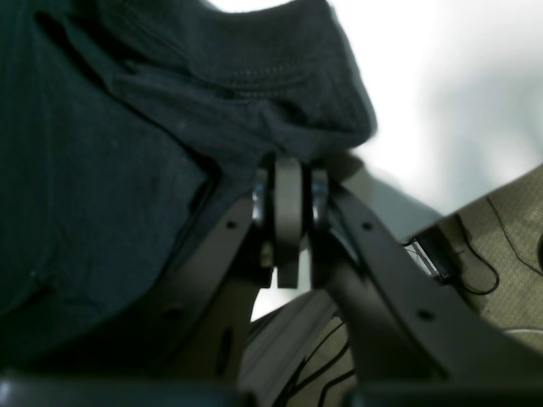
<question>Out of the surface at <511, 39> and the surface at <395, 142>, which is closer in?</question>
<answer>The surface at <511, 39>.</answer>
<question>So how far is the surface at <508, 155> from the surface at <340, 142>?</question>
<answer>0.055 meters.</answer>
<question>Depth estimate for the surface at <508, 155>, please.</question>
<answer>0.094 meters.</answer>
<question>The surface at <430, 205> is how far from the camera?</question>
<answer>0.112 meters.</answer>
